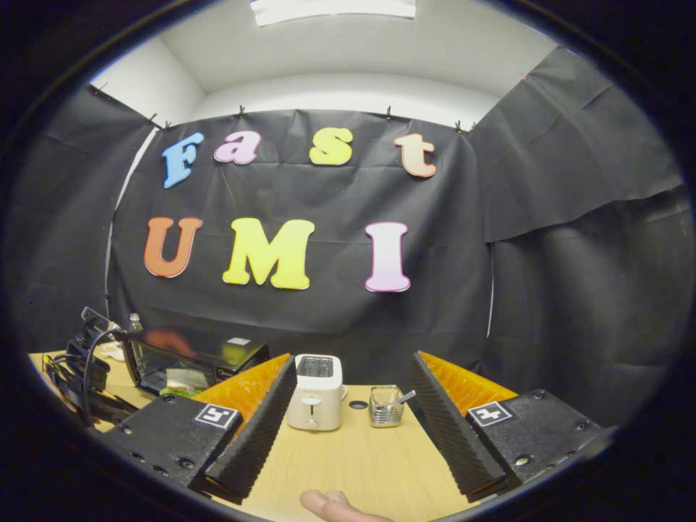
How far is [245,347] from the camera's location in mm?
522

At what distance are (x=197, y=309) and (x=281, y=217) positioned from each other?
1.830 feet

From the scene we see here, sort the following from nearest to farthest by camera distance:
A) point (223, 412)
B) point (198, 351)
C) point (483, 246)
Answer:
1. point (223, 412)
2. point (198, 351)
3. point (483, 246)

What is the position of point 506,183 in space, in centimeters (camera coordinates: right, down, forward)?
(65.9, -36.7, 75.5)

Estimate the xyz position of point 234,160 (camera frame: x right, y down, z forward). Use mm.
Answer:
(-531, -541, 911)

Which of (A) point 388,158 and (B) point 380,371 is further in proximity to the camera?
(A) point 388,158

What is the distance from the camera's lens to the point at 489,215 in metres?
0.891

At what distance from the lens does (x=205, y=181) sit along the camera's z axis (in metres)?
0.893

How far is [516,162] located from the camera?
66.8 centimetres

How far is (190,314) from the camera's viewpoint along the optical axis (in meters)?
0.786

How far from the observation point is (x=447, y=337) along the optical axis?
0.831m

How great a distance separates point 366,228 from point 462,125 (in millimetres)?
1065

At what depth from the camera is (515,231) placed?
2.342 ft

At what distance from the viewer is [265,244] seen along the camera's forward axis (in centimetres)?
87.6

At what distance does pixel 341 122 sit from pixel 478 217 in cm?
85.1

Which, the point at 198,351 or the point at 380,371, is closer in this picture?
the point at 198,351

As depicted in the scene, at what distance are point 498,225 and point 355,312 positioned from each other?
28.25 inches

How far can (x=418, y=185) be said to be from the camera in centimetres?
94.7

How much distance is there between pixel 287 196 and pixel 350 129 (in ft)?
1.693

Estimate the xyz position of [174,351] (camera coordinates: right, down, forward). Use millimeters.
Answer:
(-395, 233, 381)

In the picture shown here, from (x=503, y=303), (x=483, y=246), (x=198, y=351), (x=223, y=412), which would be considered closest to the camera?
(x=223, y=412)

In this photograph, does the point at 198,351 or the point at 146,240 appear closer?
the point at 198,351

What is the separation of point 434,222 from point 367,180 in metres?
0.348
